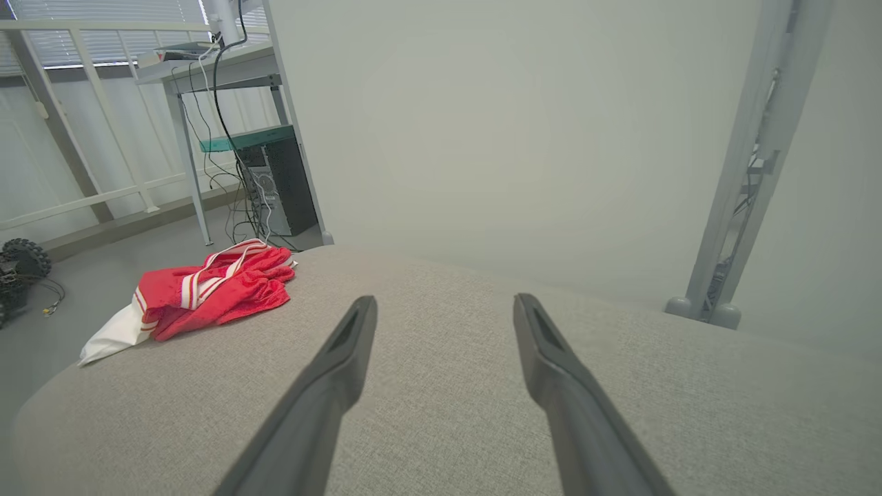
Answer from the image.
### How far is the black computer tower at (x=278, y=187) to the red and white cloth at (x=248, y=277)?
56.2 inches.

